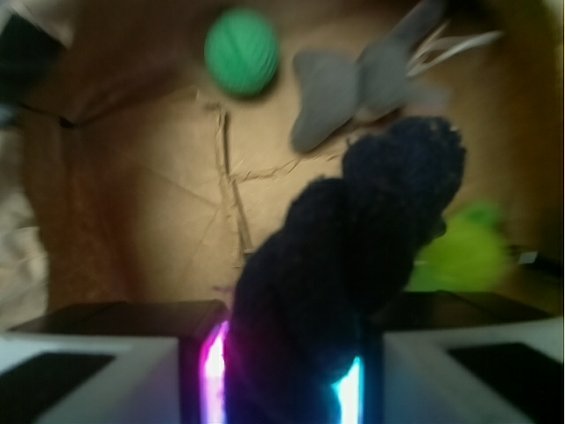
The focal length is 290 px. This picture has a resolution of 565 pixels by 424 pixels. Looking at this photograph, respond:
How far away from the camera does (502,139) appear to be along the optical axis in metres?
0.166

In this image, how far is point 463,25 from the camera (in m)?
0.155

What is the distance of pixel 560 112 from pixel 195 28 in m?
0.200

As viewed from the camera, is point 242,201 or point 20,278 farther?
point 242,201

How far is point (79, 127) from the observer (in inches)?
6.88

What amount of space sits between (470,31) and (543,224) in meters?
0.117

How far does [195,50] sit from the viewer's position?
165mm

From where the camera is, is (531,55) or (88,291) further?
(88,291)

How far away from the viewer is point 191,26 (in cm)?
15.5

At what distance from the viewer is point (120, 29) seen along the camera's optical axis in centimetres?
13.6

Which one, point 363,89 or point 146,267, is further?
point 146,267

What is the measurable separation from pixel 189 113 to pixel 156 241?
8.0 centimetres

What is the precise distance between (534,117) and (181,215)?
0.698 feet

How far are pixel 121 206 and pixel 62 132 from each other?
5.3 centimetres

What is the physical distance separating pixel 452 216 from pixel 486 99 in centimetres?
7.8

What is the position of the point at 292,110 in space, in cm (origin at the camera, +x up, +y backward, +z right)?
(6.3, -17.2, 1.4)

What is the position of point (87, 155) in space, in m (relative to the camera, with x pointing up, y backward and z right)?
(0.038, -0.177, -0.113)

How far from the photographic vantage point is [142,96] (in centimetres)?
17.2

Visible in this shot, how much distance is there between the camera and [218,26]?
137mm

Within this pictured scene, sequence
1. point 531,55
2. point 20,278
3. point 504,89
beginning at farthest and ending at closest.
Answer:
point 504,89
point 531,55
point 20,278

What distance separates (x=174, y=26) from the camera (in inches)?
5.99

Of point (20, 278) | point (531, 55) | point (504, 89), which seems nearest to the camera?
point (20, 278)

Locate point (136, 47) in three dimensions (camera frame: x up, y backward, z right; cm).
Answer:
(9.2, -15.2, -7.2)
